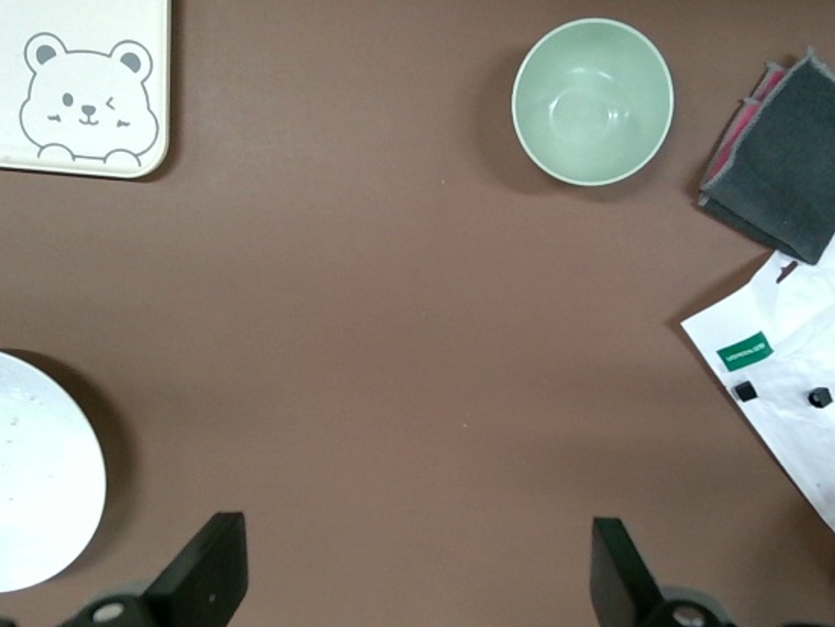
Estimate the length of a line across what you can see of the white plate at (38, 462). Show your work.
Actual span ≈ 19.0 cm
Opposite edges: (39, 372), (39, 582)
Span in pixels = 582 − 372 = 210 px
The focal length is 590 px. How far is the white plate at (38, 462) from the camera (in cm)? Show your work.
Distance from the camera = focal length × actual span / span in pixels = 590 × 19.0 / 210 = 53.4 cm
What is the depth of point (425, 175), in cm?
49.8
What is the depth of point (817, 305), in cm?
50.6
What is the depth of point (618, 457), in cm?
53.6
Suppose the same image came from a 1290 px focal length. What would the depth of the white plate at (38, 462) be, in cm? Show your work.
Distance from the camera = focal length × actual span / span in pixels = 1290 × 19.0 / 210 = 116.7 cm
